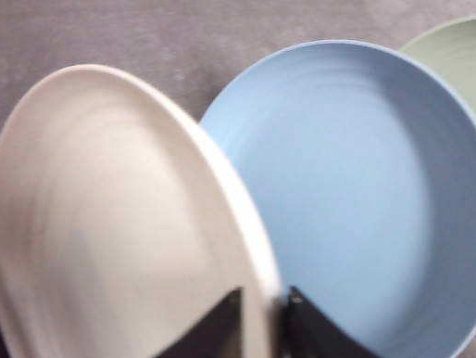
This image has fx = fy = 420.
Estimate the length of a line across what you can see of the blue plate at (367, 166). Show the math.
Actual span: about 17.6 cm
Edges: (300, 45), (459, 351)
Span in the image = sqrt((459 - 300)^2 + (351 - 45)^2) = 345 px
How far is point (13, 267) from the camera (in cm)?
21.7
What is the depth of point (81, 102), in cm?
16.7
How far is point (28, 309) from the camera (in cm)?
21.3
